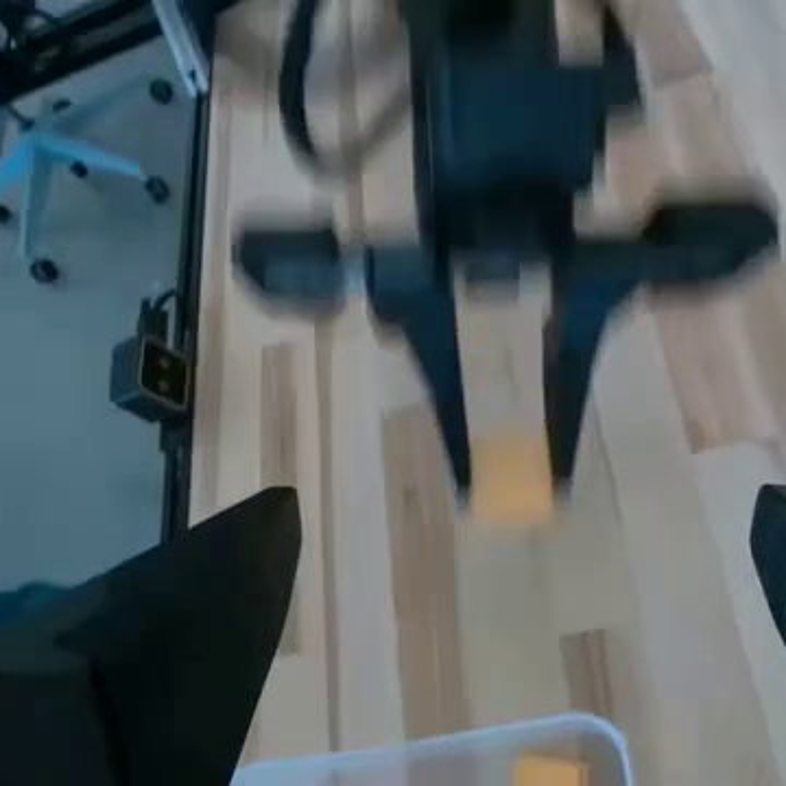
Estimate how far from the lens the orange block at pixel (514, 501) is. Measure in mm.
245 mm
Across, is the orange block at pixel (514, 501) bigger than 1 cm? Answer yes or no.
Yes
